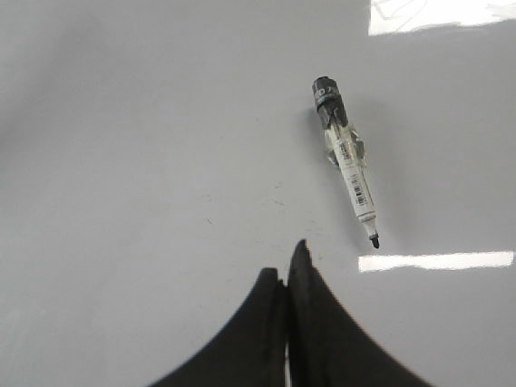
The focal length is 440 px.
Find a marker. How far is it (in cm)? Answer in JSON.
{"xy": [345, 149], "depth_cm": 32.9}
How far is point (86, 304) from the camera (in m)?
0.347
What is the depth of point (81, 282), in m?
0.351
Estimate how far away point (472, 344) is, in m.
0.319
